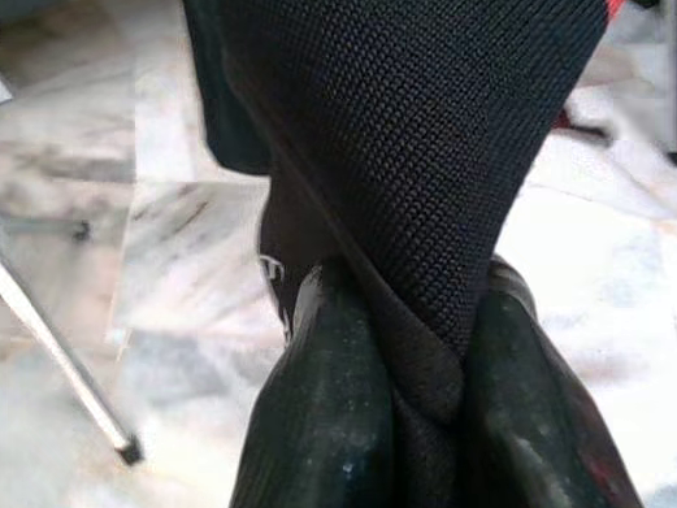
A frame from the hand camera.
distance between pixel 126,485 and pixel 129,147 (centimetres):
64.1
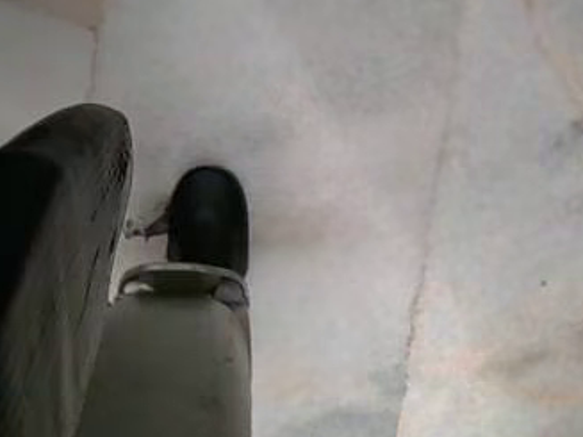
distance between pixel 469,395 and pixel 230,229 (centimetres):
27.2
